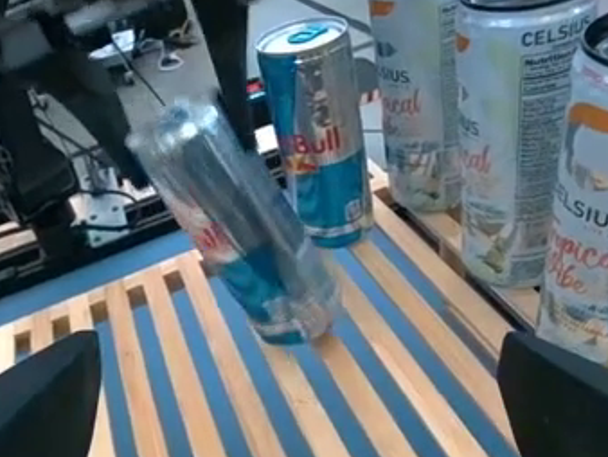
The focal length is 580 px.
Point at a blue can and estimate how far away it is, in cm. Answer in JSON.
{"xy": [304, 49], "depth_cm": 30.6}
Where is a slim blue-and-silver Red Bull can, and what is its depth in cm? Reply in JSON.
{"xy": [220, 193], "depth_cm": 25.3}
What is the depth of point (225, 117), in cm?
25.6
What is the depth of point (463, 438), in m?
0.263
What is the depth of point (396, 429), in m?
0.275
